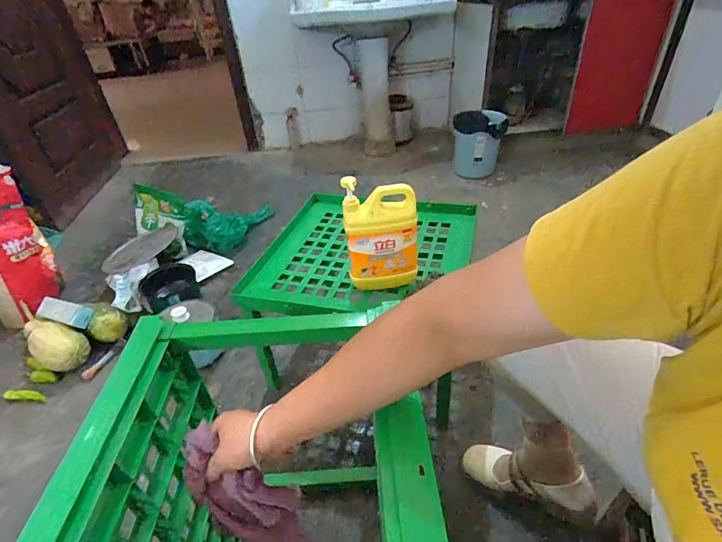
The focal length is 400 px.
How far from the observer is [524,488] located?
0.749 metres

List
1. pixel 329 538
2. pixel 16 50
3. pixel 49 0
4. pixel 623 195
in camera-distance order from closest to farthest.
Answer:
pixel 623 195 → pixel 329 538 → pixel 16 50 → pixel 49 0

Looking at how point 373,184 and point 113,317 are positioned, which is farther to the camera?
point 373,184

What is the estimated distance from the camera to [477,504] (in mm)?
793

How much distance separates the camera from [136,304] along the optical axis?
125.8 centimetres

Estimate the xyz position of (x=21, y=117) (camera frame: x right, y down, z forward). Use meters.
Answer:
(-1.542, -0.698, 1.816)

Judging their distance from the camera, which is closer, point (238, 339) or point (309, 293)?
point (238, 339)

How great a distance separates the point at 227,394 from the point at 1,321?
0.907 metres

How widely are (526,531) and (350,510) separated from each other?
0.331 meters

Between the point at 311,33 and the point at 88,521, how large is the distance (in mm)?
2337

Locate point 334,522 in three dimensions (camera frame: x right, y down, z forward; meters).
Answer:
(-0.052, 0.490, 0.781)

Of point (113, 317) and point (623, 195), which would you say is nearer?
point (623, 195)

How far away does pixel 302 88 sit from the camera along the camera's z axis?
2.570 meters

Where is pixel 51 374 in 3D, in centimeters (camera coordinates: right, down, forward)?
(-88.8, 29.6, 114.7)

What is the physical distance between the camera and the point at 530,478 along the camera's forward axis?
74.2 cm

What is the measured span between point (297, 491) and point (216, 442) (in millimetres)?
432

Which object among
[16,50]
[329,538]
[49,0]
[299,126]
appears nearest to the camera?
[329,538]

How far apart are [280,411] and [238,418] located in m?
0.085

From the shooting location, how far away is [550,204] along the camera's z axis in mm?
1721

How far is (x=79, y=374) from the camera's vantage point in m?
1.173

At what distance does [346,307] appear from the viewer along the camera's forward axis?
846 millimetres

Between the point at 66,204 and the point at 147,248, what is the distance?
3.282 feet

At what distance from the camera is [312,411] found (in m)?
0.408
